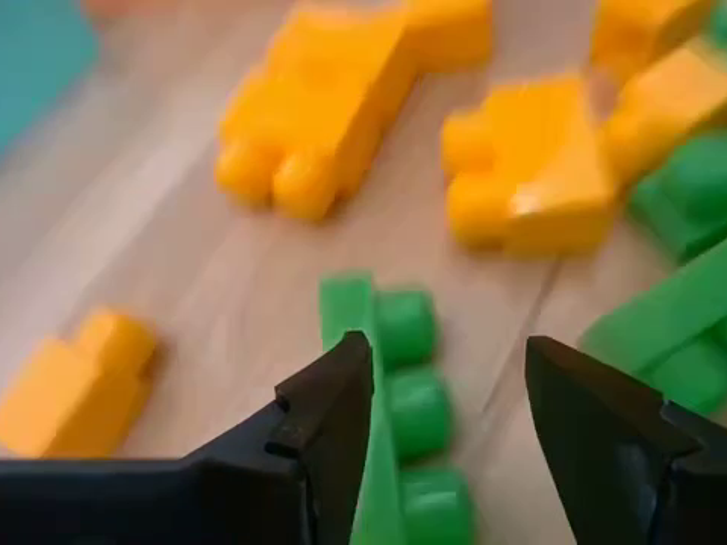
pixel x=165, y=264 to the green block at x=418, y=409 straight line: 0.15 meters
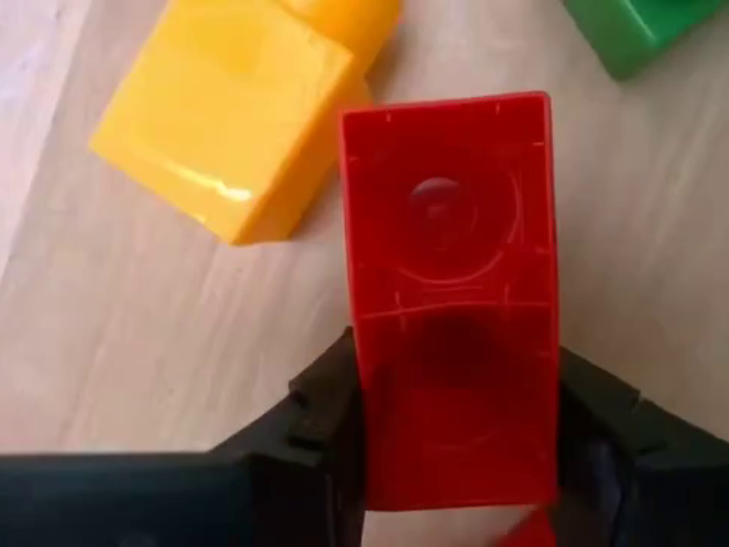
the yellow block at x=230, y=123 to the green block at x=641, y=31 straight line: 0.08 meters
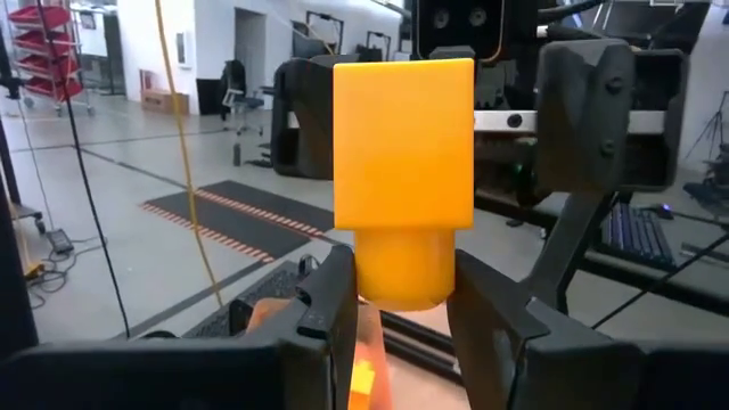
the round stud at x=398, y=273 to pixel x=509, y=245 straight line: 3.09 meters
